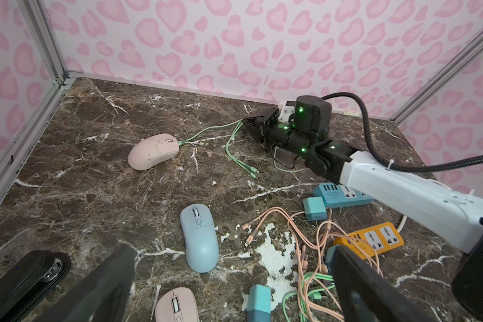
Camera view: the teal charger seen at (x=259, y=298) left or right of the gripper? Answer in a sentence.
With the gripper as reference, the teal charger seen at (x=259, y=298) sits to the right.
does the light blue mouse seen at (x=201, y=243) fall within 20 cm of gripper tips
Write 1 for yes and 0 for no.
0
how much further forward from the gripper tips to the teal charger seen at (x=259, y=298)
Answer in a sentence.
Along the tool axis, the teal charger seen at (x=259, y=298) sits beyond the tool tip by 0.120 m.
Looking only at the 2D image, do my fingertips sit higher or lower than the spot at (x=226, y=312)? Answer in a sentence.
The fingertips are higher in the 2D image.
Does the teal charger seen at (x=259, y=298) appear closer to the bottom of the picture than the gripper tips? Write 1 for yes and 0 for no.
1.
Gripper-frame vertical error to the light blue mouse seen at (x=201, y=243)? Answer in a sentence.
The TCP, moving up or down in the gripper's own frame to center on the light blue mouse seen at (x=201, y=243), needs to go 0.224 m down.
